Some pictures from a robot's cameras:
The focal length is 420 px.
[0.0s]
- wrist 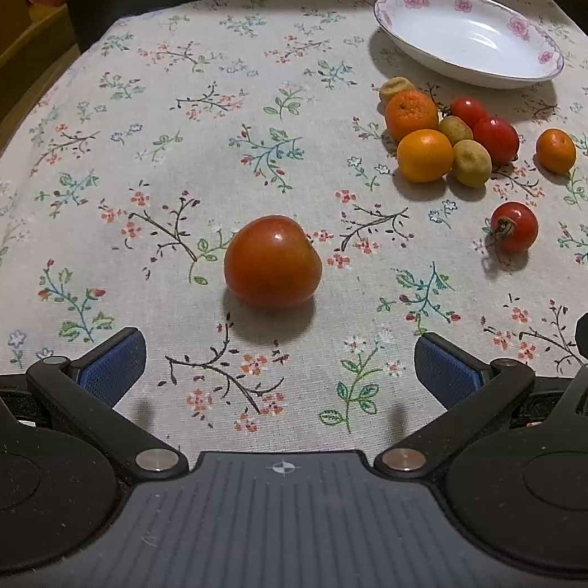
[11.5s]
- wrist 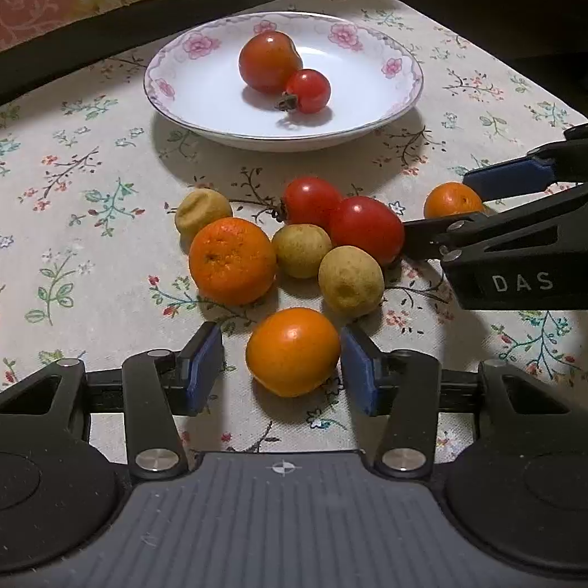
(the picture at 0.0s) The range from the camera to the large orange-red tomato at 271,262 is 17 cm.
